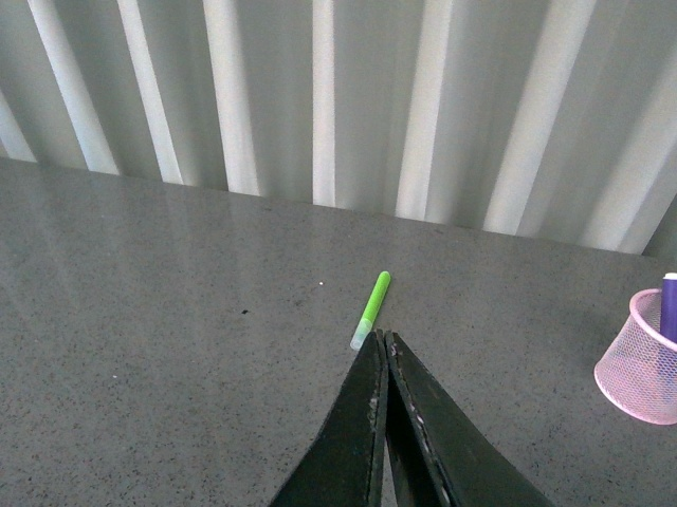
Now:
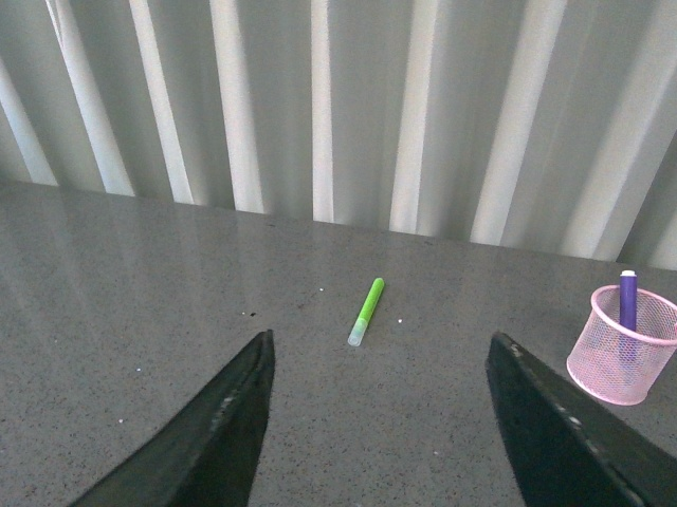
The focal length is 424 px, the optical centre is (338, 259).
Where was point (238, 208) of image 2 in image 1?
[231, 190]
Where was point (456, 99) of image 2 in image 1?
[475, 72]
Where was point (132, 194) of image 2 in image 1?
[117, 173]
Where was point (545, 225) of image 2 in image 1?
[565, 214]
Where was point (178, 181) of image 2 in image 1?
[166, 159]
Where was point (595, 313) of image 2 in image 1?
[632, 319]
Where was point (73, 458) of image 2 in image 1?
[32, 487]
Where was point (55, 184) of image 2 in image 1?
[33, 160]
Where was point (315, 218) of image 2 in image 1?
[315, 201]
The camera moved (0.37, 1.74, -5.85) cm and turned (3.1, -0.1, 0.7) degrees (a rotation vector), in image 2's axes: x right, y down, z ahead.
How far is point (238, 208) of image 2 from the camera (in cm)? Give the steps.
In image 1: (231, 190)
Lens distortion: small
With the camera's turn undone = (231, 190) rotated by (-3.1, 0.1, -0.7) degrees = (232, 215)
Parallax in y = 215 - 208 = 7 px, too small to triangulate
Estimated depth: about 81.1 cm
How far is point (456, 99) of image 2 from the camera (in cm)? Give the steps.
In image 1: (475, 72)
Lens distortion: small
With the camera's turn undone = (475, 72) rotated by (-3.1, 0.1, -0.7) degrees = (471, 97)
Parallax in x = 471 - 456 = 15 px
Pixels from centre = 471 - 338 = 133 px
Depth = (focal length * move right - pixels from centre * move ahead) / parallax = (424 * 0.37 - 133 * (-5.85)) / 15 = (156.88 - (-778.05)) / 15 = 934.93 / 15 = 62.3 cm
